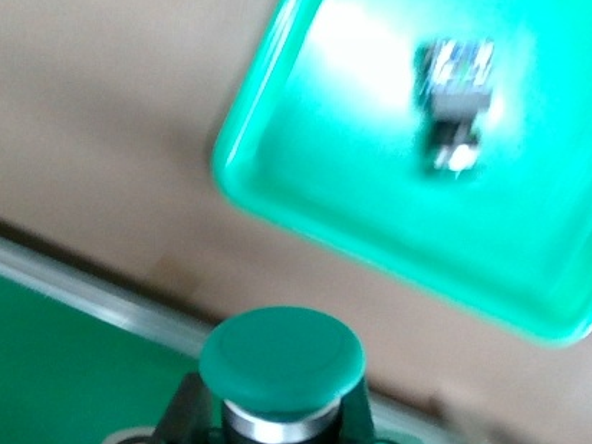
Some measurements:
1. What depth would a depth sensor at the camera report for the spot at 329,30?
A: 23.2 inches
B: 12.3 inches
B
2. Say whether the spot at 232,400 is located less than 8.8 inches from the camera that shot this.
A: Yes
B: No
A
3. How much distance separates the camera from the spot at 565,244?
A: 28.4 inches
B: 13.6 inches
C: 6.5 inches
B
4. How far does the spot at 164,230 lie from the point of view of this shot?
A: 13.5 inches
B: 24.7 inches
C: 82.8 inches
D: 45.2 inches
A
